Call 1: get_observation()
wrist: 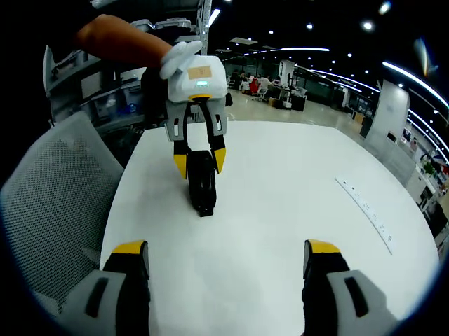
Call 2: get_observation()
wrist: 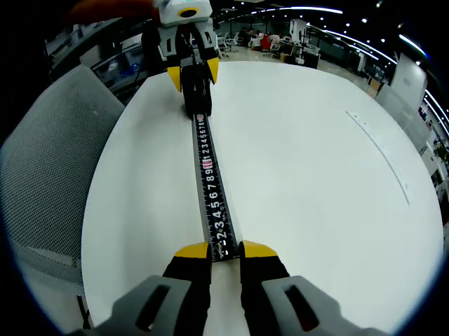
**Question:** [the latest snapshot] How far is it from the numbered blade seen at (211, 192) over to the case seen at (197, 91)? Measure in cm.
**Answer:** 15.8 cm.

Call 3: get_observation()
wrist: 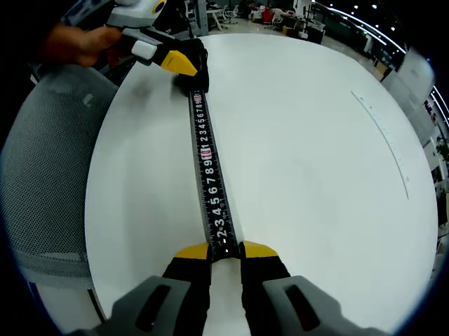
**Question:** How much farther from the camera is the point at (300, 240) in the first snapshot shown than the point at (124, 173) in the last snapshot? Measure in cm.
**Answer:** 5.0 cm.

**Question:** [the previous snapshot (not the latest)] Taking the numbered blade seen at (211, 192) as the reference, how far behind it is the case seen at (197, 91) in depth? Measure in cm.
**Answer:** 5.6 cm.

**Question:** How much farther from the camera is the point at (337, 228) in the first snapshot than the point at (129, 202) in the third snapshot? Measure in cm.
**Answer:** 7.6 cm.

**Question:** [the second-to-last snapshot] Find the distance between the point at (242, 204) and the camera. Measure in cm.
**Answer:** 15.0 cm.

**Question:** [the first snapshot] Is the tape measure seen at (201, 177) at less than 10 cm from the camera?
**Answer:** No.

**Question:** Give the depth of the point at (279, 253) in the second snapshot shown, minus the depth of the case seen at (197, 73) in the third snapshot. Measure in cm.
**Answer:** -5.6 cm.

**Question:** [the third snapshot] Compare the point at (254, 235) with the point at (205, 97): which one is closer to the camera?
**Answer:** The point at (254, 235).

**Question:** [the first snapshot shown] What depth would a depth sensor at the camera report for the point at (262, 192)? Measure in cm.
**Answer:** 29.9 cm.

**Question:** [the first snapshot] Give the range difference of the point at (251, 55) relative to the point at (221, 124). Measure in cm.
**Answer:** 452.6 cm.

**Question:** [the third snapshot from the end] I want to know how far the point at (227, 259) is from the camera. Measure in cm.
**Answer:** 18.8 cm.

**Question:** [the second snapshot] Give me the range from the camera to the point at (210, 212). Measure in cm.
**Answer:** 13.0 cm.

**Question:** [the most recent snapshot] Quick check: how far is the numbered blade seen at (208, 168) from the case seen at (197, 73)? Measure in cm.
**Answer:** 14.4 cm.

